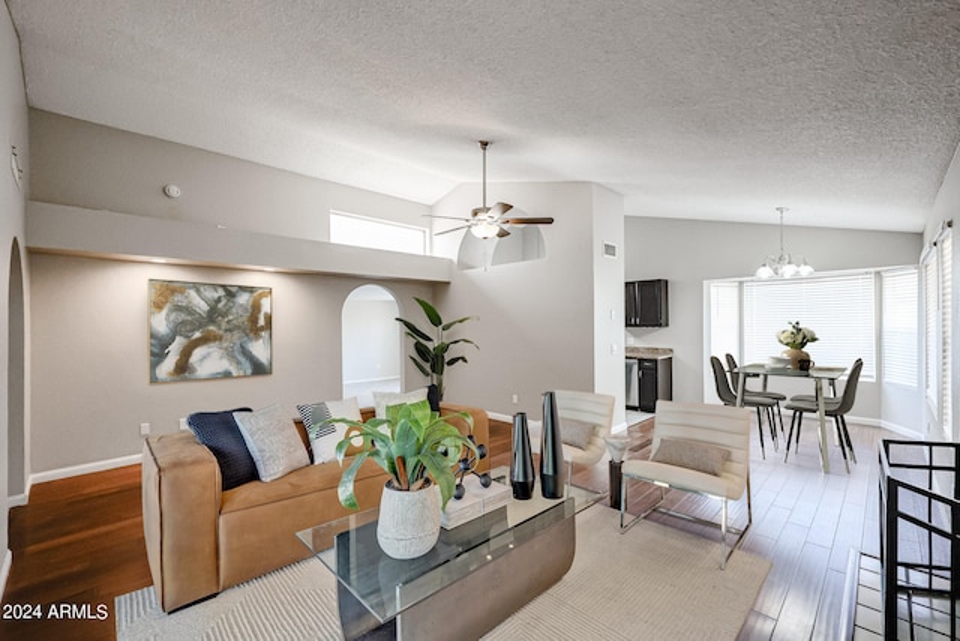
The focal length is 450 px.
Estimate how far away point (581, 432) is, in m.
3.49
